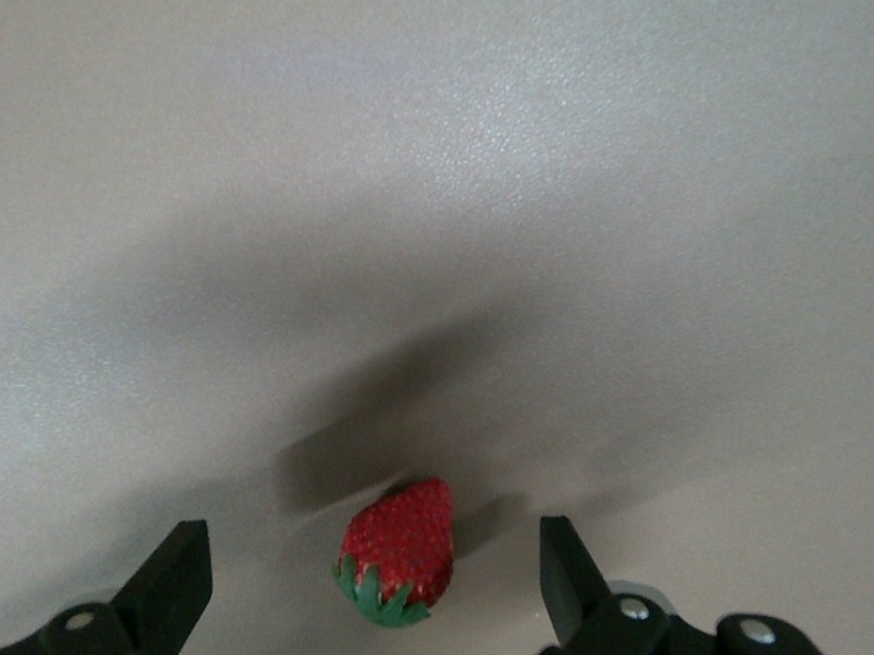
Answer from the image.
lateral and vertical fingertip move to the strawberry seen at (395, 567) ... 0.6cm to the right, 0.2cm down
